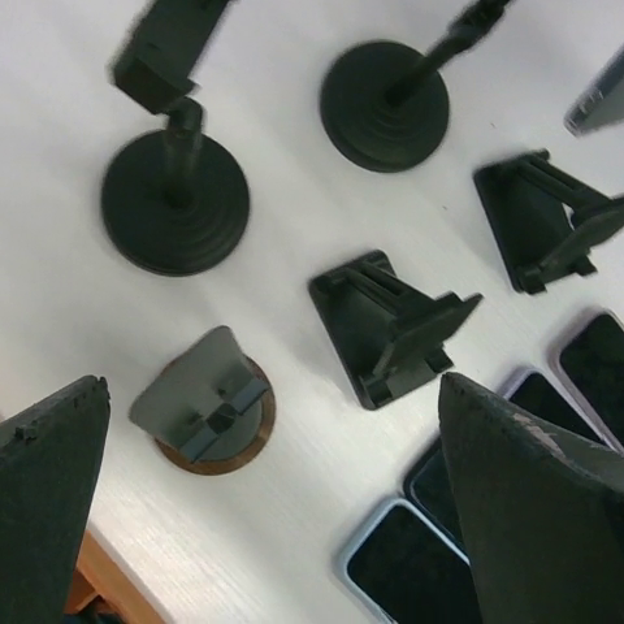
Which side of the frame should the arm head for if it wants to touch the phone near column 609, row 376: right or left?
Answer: Right.
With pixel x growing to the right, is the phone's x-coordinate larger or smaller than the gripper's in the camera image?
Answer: Larger.
